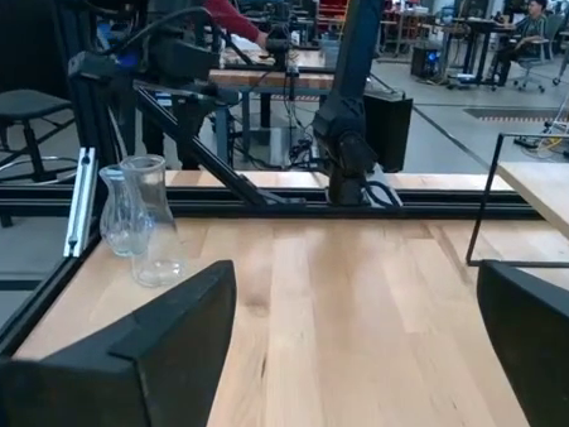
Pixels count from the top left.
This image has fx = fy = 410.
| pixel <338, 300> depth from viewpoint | 468 millimeters |
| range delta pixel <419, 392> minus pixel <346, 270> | -164 millimeters |
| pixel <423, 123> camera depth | 3909 millimeters |
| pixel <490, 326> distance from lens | 95 millimeters |
